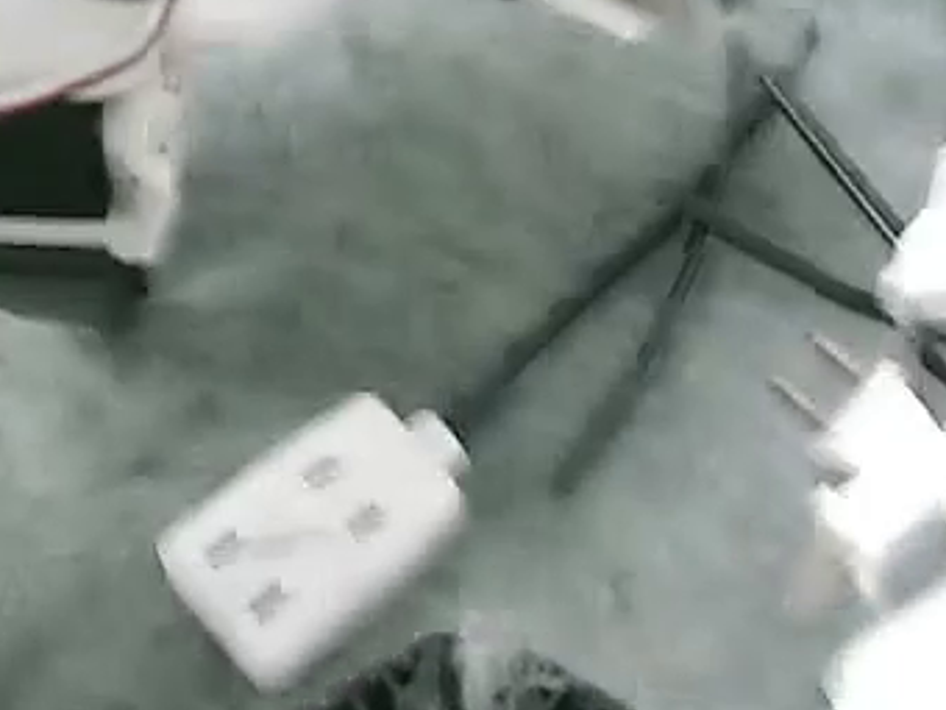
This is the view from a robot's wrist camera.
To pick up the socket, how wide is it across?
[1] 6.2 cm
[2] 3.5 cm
2
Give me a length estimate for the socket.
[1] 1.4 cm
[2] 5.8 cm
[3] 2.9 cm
2
